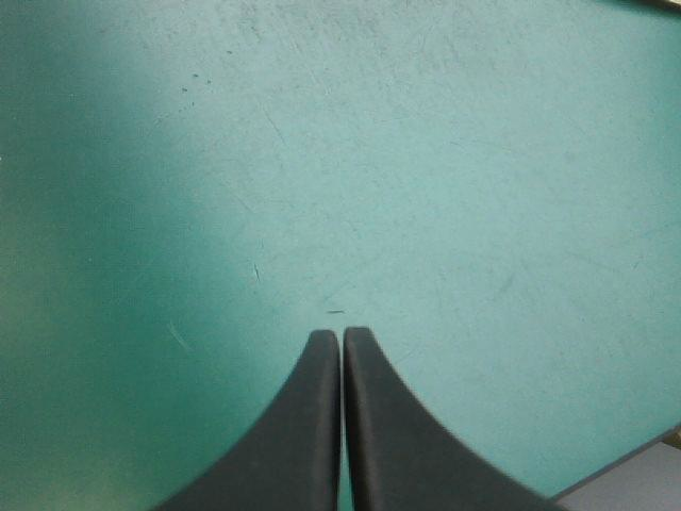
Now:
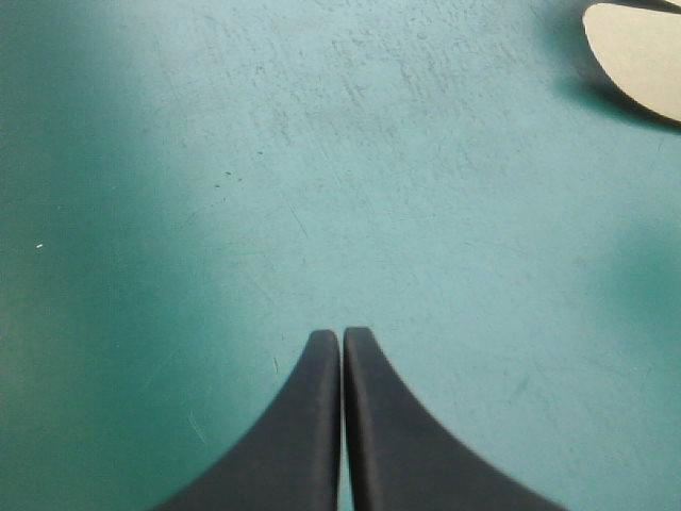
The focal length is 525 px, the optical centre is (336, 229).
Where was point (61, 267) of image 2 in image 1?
[23, 181]
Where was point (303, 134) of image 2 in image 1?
[276, 30]
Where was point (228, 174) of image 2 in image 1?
[195, 76]
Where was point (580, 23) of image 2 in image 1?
out of view
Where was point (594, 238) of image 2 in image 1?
[586, 132]
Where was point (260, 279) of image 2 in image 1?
[235, 187]
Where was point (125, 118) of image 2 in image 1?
[78, 18]
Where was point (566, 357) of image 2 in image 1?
[553, 253]
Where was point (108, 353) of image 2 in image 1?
[80, 267]
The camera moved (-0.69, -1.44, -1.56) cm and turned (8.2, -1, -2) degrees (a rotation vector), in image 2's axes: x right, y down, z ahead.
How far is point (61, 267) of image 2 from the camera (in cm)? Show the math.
In image 1: (23, 181)
Lens distortion: small
Without the rotation = (23, 181) rotated by (-8.2, 1, 2) degrees = (37, 246)
Shift in x = 37 - 61 = -24 px
Pixels from centre = 37 - 336 = -299 px
Depth = (focal length · move right - pixels from centre · move ahead) / shift = (525 · (-0.69) - (-299) · (-1.56)) / (-24) = (-362.25 - 466.44) / (-24) = -828.69 / (-24) = 34.5 cm
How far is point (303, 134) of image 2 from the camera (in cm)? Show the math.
In image 1: (276, 30)
Lens distortion: small
Without the rotation = (276, 30) rotated by (-8.2, 1, 2) degrees = (293, 111)
Shift in y = 111 - 134 = -23 px
Pixels from centre = 111 - 229 = -118 px
Depth = (focal length · move down - pixels from centre · move ahead) / shift = (525 · (-1.44) - (-118) · (-1.56)) / (-23) = (-756 - 184.08) / (-23) = -940.08 / (-23) = 40.9 cm
